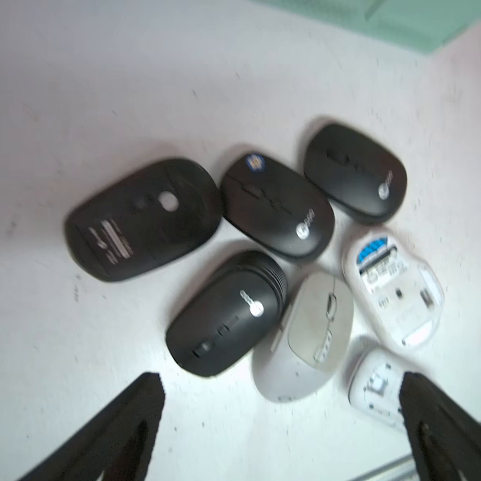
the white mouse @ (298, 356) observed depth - 19.6 cm
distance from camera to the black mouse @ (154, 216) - 16.8 cm
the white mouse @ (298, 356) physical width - 5.6 cm
